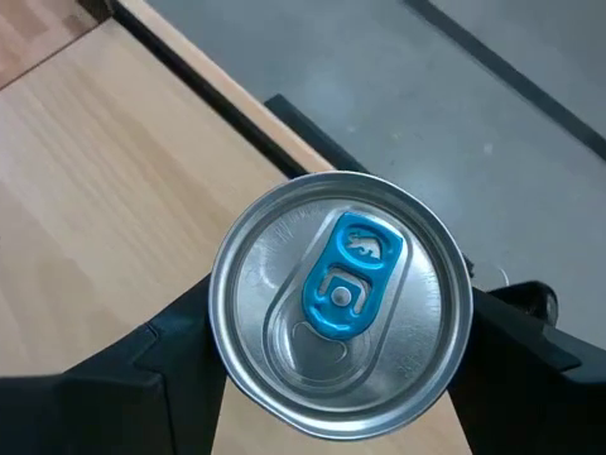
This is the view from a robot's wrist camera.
For my lab report, what is the width of the silver can seen at 342,292? I need it in mm. Tell me briefly.
That'd be about 50 mm.

